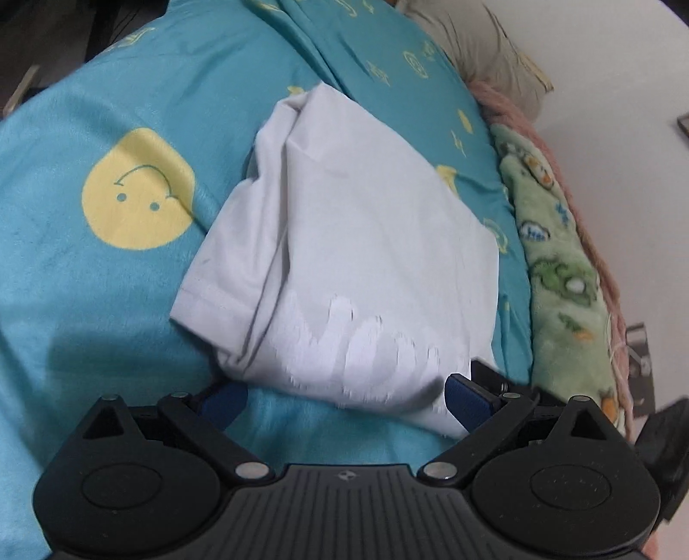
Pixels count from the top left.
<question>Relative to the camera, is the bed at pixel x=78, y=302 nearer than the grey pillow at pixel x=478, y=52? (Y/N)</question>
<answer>Y</answer>
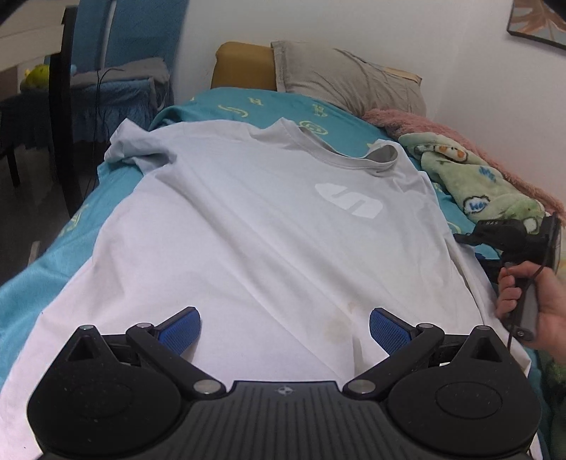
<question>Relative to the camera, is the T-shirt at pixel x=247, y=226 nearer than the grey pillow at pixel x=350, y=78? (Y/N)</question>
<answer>Y</answer>
